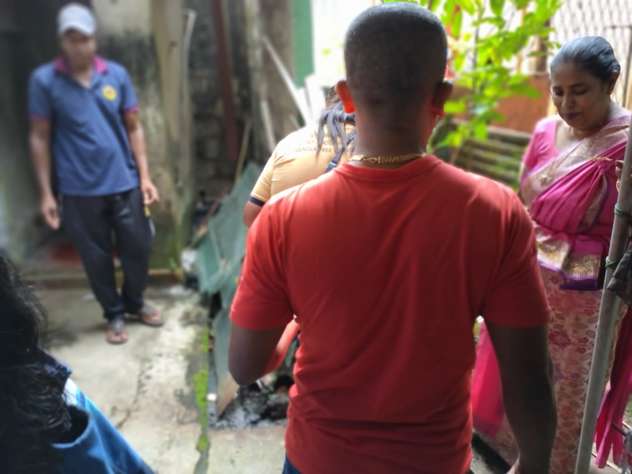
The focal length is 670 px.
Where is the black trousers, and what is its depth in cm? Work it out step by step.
Pixel: (102, 241)
Endpoints: (98, 197), (128, 312)
Size in pixels = sqrt((128 - 98)^2 + (312 - 197)^2) = 119 px
Real size: about 61.8 cm
Distance = focal length * real size / size in pixels = 670 * 61.8 / 119 = 347.9 cm
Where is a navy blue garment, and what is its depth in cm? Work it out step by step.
Pixel: (87, 126)
Endpoints: (63, 58), (108, 194)
Size in pixels = sqrt((108 - 63)^2 + (194 - 58)^2) = 143 px
Real size: about 70.8 cm
Distance = focal length * real size / size in pixels = 670 * 70.8 / 143 = 331.7 cm
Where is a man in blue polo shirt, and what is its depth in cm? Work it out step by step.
Pixel: (94, 167)
Endpoints: (64, 8), (125, 340)
Size in pixels = sqrt((125 - 64)^2 + (340 - 8)^2) = 338 px
Real size: about 168.5 cm
Distance = focal length * real size / size in pixels = 670 * 168.5 / 338 = 334.0 cm
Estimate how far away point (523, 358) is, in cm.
163.2
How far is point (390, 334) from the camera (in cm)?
161.1
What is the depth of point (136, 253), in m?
3.535
